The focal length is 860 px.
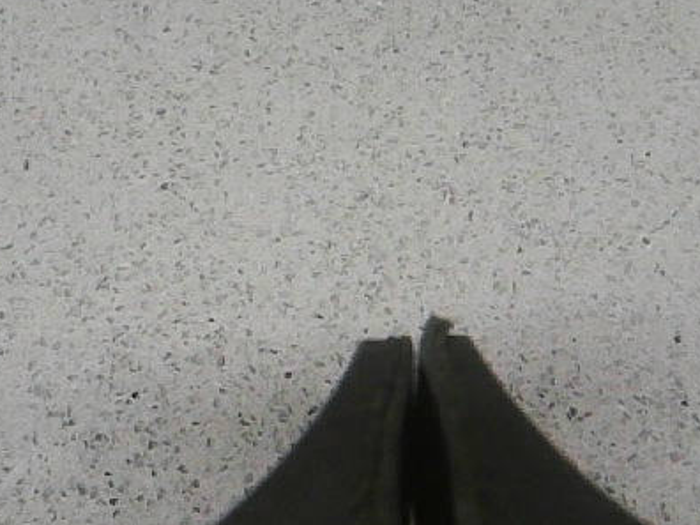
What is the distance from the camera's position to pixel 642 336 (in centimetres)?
26.5

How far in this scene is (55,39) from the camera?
32.4 cm

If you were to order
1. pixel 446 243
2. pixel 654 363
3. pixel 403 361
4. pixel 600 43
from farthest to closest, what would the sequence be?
1. pixel 600 43
2. pixel 446 243
3. pixel 654 363
4. pixel 403 361

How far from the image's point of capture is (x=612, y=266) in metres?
0.274

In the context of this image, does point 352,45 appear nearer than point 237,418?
No

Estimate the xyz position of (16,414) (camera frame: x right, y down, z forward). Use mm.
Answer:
(-99, 45, 273)

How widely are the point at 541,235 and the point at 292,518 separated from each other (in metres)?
0.217

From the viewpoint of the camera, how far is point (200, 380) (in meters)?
0.272

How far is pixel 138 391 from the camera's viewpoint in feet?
0.894

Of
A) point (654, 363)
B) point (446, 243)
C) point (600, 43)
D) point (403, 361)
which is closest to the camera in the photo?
point (403, 361)

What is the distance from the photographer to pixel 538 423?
0.258m

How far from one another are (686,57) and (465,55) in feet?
0.260

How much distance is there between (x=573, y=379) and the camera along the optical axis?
0.860ft

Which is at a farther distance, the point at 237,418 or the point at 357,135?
the point at 357,135

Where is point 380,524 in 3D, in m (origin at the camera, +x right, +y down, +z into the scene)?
(0.003, 0.023, 0.078)

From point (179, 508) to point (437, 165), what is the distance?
13.3 cm

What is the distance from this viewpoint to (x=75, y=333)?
281mm

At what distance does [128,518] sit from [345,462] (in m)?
0.192

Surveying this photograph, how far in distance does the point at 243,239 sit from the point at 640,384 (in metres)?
0.134

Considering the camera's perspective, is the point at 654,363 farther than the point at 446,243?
No

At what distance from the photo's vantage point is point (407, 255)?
11.09 inches

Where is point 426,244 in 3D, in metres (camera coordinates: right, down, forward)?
(0.025, -0.006, 0.282)

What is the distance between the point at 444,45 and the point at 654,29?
0.077 m
